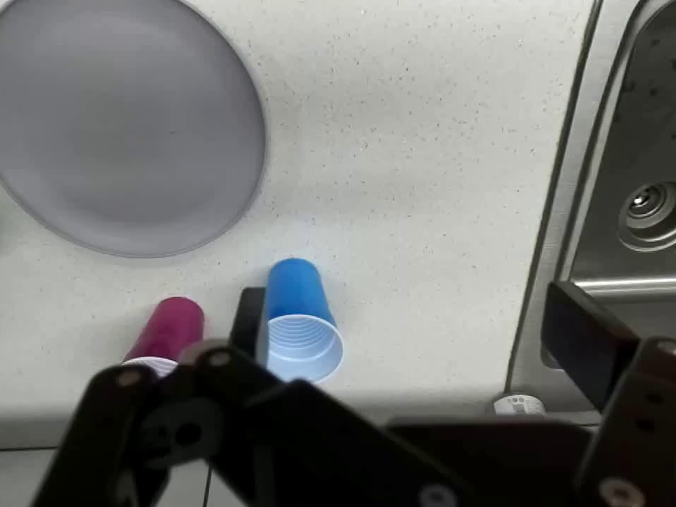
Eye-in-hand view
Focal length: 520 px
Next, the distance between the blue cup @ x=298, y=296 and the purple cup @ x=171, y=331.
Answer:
Approximately 5.1 inches.
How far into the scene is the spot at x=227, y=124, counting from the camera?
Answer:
Approximately 18.4 inches.
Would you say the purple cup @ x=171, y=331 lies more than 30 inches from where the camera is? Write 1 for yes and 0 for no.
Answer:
0
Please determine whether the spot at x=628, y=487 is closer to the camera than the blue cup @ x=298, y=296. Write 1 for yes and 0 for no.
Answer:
1
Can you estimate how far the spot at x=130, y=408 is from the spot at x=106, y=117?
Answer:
Approximately 17.0 inches.
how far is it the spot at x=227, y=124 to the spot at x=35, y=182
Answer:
Approximately 7.8 inches.
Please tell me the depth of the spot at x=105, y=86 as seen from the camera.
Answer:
Approximately 17.6 inches.
